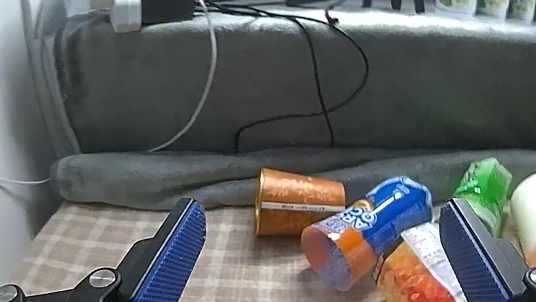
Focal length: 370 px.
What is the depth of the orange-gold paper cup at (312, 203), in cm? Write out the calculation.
True span ≈ 8.5 cm
Edges: (256, 202), (345, 204)
Span in the image = √((345 − 256)² + (204 − 202)²) = 89 px
Depth = focal length × true span ÷ span in the image = 370 × 8.5 ÷ 89 = 35.3 cm
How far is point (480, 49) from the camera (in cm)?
39.6
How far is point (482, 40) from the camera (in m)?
0.394
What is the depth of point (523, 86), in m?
0.417
